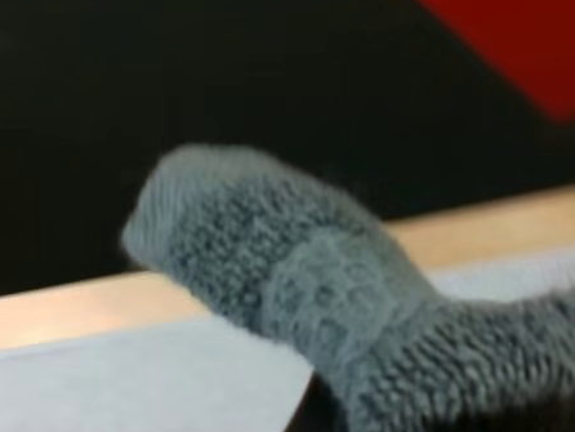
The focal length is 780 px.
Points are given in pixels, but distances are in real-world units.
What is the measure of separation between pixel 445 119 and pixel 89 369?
13.63 inches

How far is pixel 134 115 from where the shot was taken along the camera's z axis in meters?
0.701

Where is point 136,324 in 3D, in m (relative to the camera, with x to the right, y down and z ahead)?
(-0.101, 0.073, 0.533)

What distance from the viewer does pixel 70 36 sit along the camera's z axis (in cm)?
68.6

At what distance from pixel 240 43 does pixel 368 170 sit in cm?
15.0

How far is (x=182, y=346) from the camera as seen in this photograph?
50.6cm

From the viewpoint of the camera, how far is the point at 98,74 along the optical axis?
0.699 metres

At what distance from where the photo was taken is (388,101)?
669 mm

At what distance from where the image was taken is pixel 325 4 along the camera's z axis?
626 mm

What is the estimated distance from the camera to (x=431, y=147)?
25.76 inches

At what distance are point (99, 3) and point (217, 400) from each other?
354mm

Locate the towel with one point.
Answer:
[341, 304]

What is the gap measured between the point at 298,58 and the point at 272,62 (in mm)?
22

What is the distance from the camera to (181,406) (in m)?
0.485

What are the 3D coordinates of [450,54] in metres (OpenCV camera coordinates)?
(0.132, -0.131, 0.637)

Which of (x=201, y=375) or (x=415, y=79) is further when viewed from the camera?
(x=415, y=79)

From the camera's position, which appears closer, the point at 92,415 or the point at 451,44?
the point at 92,415
